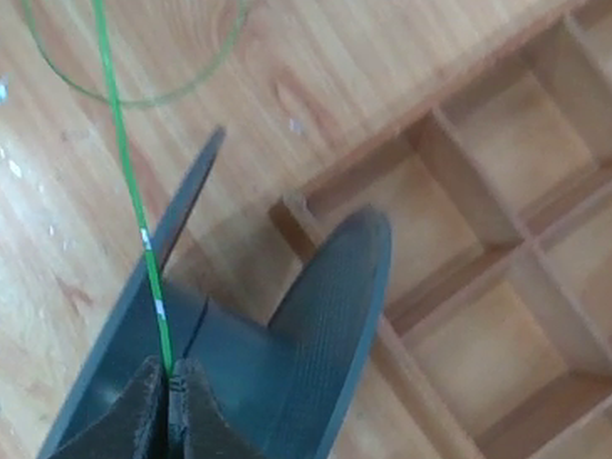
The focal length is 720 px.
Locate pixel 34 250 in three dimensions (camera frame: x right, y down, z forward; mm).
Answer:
(-144, 11, 366)

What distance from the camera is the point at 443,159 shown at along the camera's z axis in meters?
0.392

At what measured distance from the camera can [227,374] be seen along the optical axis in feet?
0.814

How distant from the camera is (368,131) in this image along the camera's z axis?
41.3cm

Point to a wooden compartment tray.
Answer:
[589, 220]

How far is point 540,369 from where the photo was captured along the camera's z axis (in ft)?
1.352

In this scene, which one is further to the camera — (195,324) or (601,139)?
(601,139)

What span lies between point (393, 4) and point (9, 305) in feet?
0.885

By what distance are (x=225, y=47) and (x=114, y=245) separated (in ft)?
0.409

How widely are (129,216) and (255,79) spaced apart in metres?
0.103

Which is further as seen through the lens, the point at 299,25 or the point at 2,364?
the point at 299,25

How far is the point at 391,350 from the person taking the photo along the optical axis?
1.154 ft

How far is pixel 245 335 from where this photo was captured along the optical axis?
261mm

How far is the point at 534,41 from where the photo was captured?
415 mm

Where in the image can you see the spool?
(304, 337)

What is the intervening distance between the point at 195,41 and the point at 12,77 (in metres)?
0.101

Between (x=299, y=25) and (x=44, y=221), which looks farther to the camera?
(x=299, y=25)

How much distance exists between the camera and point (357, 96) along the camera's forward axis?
0.414 m

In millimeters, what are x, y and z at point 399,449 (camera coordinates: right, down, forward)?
(49, 119, 392)
